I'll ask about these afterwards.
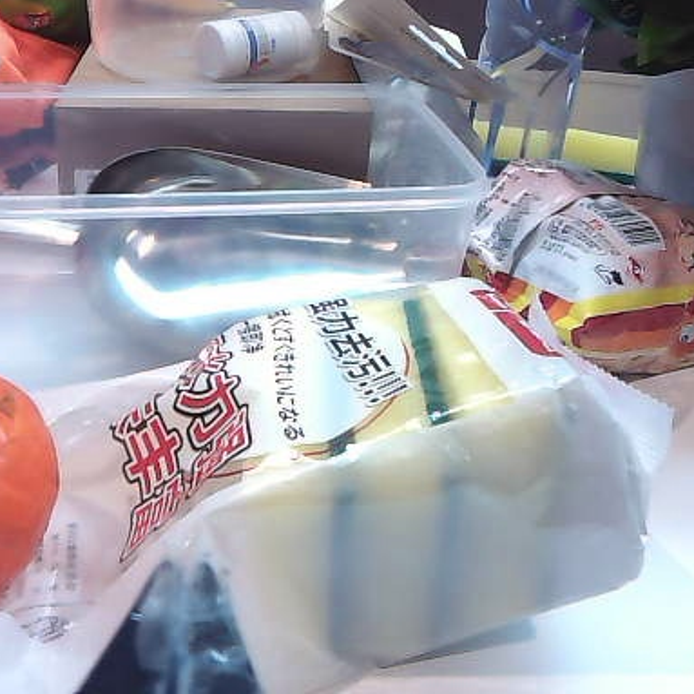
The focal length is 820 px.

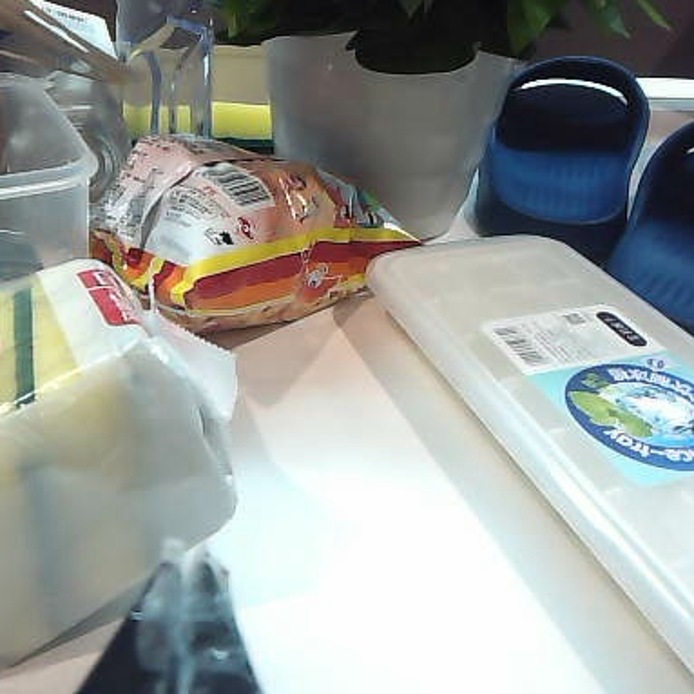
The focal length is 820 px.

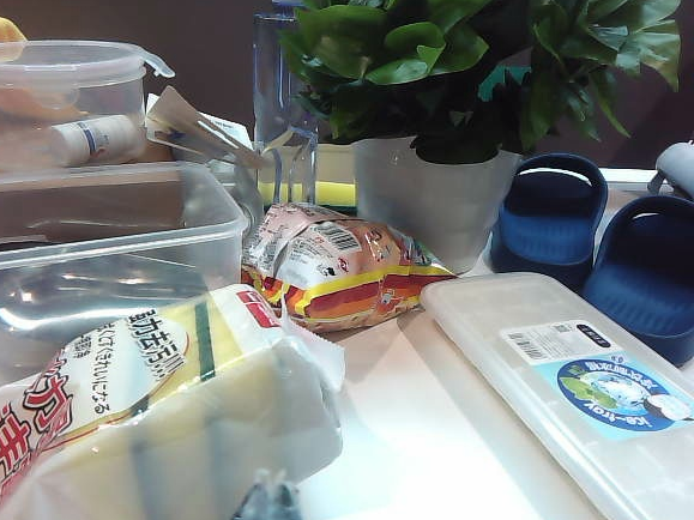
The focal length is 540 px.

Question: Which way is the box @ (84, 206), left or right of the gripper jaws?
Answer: From what I can see, left.

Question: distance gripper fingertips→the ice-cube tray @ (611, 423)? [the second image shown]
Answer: Close to 24.1 cm.

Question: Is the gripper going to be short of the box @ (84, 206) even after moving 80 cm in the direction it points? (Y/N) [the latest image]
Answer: N

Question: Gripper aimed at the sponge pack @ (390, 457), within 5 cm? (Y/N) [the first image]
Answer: N

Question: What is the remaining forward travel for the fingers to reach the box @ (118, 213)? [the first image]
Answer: 21.3 cm or so.

